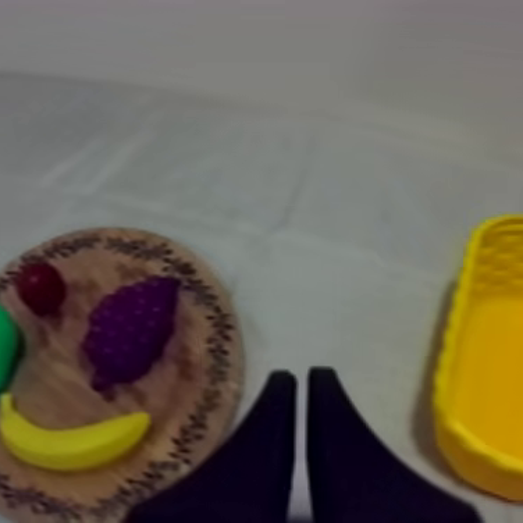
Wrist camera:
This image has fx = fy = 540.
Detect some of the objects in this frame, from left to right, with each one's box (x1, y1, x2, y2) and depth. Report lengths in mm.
red toy fruit: [14, 263, 67, 317], 455 mm
purple toy grapes: [82, 277, 179, 395], 420 mm

